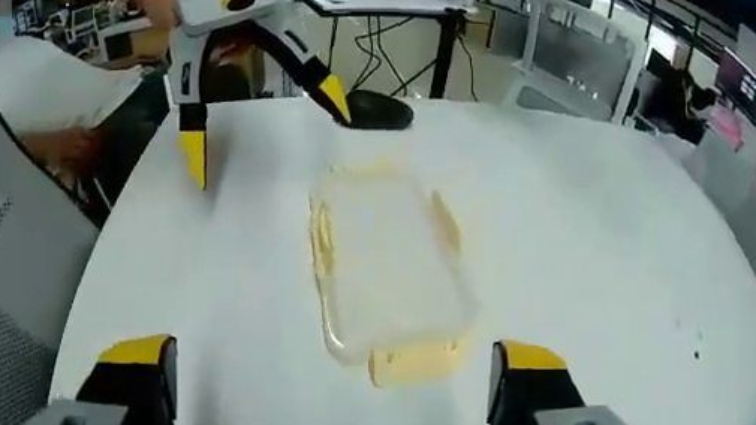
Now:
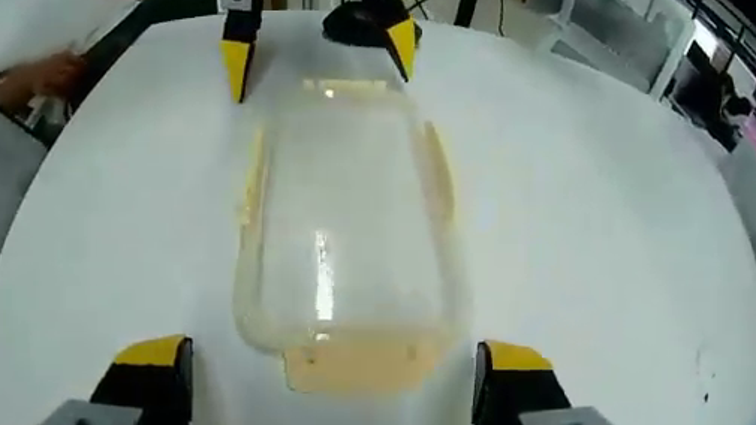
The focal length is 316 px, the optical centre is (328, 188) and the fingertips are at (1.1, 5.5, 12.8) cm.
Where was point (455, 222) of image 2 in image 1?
[462, 253]
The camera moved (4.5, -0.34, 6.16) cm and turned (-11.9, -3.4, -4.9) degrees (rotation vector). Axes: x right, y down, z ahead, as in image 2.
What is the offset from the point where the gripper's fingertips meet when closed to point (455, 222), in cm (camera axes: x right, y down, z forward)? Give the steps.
Match in image 1: (462, 253)
Lens distortion: too large to triangulate
Estimated depth ≈ 17.4 cm
Right of the camera ≈ 7.5 cm
Down from the camera ≈ 2.0 cm
Offset = (right, down, depth) - fingertips = (7.5, 2.0, 17.4) - (1.1, 5.5, 12.8) = (6.4, -3.5, 4.6) cm
Between the fingers? no
